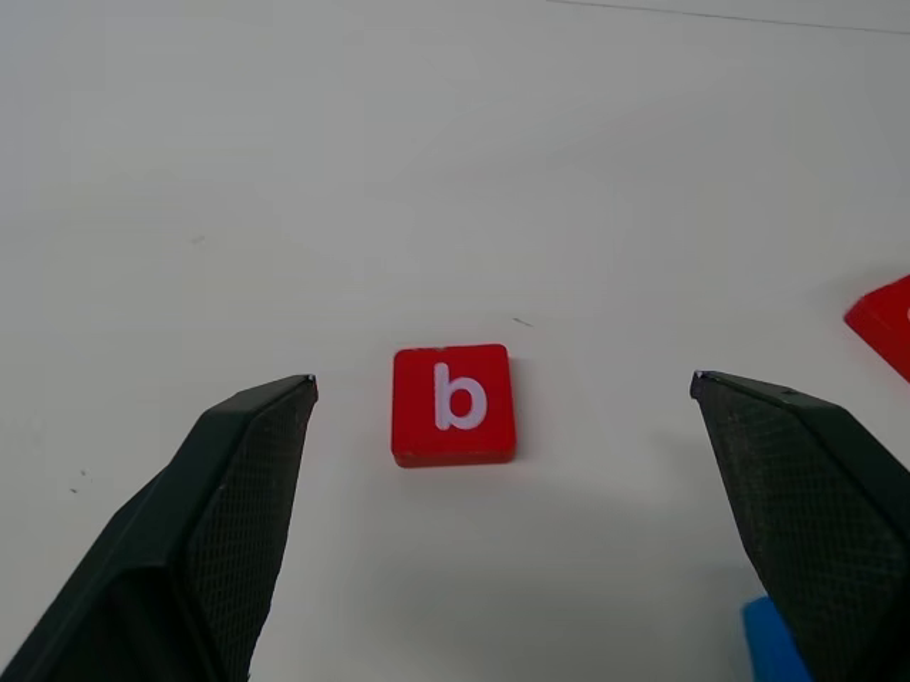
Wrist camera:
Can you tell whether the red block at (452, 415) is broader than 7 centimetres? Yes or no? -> No.
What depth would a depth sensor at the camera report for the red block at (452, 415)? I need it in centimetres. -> 14.4 centimetres.
